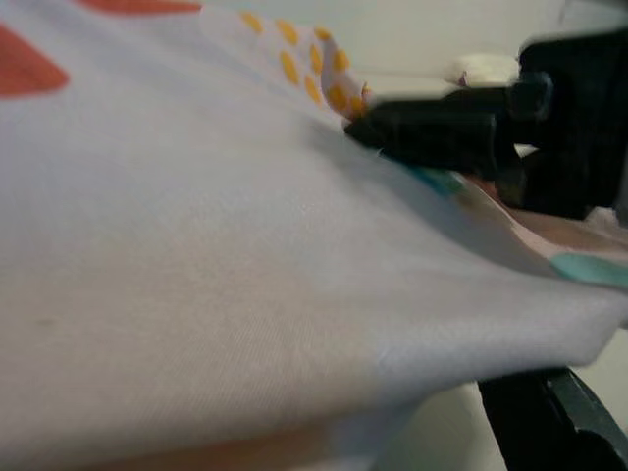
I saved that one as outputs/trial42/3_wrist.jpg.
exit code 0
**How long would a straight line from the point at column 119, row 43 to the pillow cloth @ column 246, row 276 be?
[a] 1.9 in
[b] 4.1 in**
[b]

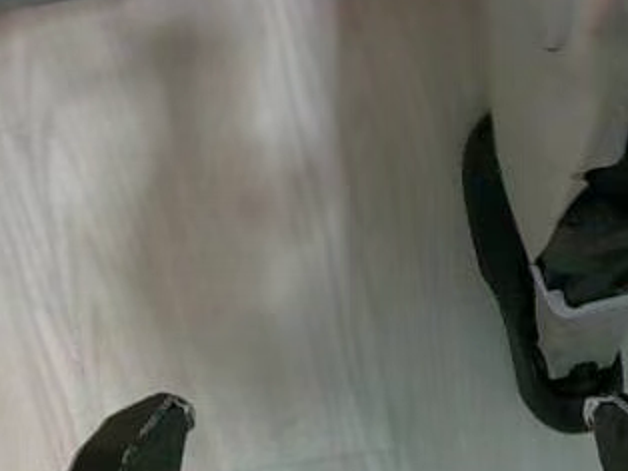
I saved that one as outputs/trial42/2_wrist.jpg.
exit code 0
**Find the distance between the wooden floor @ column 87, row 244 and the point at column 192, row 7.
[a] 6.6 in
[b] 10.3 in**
[a]

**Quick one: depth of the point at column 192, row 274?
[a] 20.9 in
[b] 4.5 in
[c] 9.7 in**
[a]

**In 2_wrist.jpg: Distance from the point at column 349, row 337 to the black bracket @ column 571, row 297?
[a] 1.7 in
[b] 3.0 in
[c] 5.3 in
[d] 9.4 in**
[d]

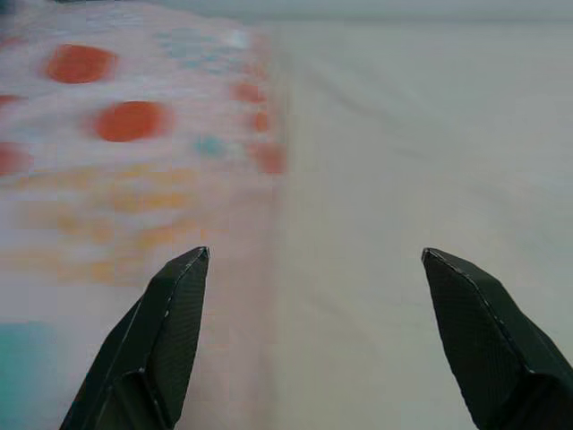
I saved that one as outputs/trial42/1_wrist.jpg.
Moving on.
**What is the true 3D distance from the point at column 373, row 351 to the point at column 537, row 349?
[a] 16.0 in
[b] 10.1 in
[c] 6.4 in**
[b]

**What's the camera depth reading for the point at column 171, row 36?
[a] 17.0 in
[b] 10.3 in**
[a]

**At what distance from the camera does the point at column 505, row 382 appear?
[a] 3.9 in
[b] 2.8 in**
[b]

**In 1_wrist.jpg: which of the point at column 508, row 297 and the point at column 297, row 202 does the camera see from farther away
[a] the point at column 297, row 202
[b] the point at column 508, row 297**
[a]

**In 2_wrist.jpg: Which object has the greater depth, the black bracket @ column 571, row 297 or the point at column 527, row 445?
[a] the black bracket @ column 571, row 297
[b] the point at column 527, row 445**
[b]

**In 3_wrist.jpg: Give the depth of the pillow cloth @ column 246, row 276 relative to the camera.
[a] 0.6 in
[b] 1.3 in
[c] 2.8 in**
[c]

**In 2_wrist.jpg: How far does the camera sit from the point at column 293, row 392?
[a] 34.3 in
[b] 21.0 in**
[b]

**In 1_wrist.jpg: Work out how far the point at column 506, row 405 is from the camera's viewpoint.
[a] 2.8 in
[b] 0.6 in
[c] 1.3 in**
[a]

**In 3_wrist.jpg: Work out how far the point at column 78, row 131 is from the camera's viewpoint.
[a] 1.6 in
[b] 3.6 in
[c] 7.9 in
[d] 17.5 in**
[b]

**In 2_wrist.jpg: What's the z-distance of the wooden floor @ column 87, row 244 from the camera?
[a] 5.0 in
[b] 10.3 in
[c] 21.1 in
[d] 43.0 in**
[c]

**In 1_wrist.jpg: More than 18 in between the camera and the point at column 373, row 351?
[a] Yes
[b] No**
[b]

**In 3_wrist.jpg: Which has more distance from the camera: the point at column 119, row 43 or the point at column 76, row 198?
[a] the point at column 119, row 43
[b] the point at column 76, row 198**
[a]

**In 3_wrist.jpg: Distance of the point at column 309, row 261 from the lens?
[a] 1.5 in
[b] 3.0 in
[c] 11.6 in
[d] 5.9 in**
[b]

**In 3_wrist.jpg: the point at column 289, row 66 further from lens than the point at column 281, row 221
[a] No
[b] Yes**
[b]

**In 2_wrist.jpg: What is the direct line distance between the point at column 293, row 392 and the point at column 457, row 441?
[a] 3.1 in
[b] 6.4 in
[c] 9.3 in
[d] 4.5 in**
[d]

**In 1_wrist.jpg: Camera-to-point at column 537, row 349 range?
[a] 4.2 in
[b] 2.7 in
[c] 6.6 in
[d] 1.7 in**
[b]

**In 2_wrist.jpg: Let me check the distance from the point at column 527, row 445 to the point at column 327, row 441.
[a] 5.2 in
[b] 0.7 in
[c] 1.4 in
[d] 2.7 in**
[a]

